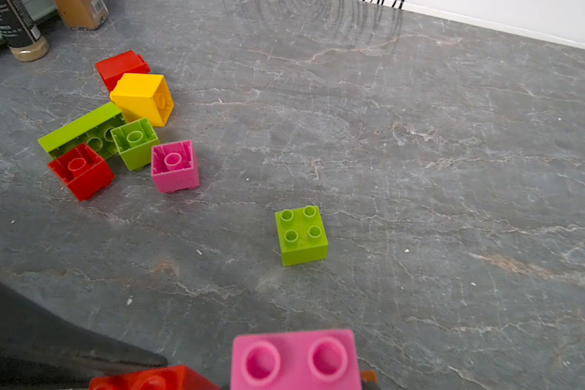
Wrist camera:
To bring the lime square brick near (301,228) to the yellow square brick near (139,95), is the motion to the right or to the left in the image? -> Left
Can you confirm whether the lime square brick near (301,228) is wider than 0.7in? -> Yes
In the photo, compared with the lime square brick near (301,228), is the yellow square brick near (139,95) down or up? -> Up
